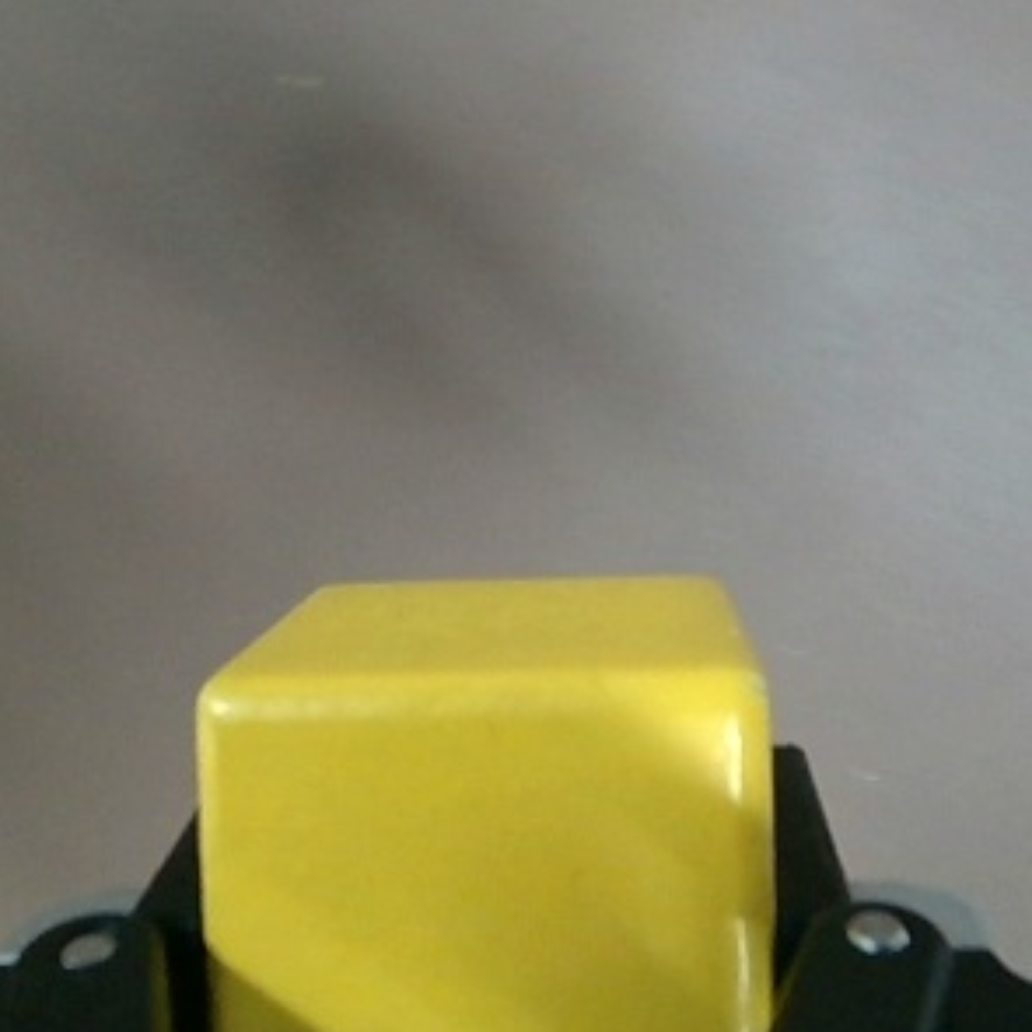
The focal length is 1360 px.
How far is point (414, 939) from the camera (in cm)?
11.7
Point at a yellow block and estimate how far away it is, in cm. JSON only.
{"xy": [495, 907], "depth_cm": 11.7}
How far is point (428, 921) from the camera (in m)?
0.12
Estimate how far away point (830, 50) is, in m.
0.36
